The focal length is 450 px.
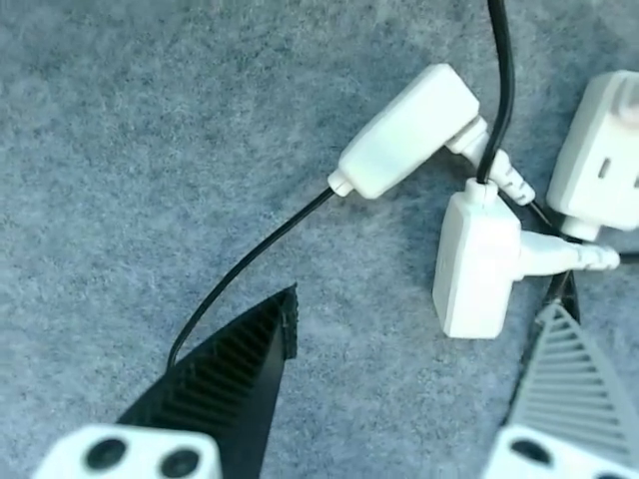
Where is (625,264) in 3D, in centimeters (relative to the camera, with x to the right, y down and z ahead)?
(12.5, 1.0, 18.3)

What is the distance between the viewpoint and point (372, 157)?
15.8cm

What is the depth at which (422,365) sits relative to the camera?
20.7cm

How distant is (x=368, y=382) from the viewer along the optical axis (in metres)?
0.213

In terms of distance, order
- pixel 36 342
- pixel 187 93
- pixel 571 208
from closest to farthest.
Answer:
pixel 571 208 < pixel 187 93 < pixel 36 342

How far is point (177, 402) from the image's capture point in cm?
8.8

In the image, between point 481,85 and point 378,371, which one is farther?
point 378,371

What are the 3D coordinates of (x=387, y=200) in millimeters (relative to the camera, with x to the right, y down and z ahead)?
(30, -17, 191)

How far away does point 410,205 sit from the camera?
0.625 ft

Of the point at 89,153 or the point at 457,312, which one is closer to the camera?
the point at 457,312

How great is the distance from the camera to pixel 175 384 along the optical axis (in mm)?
92

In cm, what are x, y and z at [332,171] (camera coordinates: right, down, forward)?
(0.7, -3.0, 19.2)

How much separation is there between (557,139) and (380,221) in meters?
0.075

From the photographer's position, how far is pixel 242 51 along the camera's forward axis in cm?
18.6

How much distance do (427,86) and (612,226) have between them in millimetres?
85

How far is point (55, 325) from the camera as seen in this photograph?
0.758 feet

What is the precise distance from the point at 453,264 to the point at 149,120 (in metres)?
0.142

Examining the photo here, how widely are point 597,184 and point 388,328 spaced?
0.100 metres

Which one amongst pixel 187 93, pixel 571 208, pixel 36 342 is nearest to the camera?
pixel 571 208

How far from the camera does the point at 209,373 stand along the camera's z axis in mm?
97

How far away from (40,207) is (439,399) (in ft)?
0.685

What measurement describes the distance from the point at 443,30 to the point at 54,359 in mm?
242
